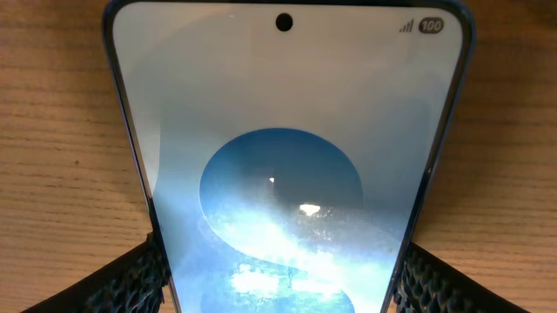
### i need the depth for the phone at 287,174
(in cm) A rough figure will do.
7 cm.

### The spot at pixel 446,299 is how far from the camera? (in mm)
67 mm.

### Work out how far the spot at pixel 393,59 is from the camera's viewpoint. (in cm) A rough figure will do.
6 cm.

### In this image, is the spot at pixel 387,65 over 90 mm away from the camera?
No.

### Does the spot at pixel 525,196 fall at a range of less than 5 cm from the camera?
No.

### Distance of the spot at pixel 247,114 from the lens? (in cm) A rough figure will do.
7 cm.

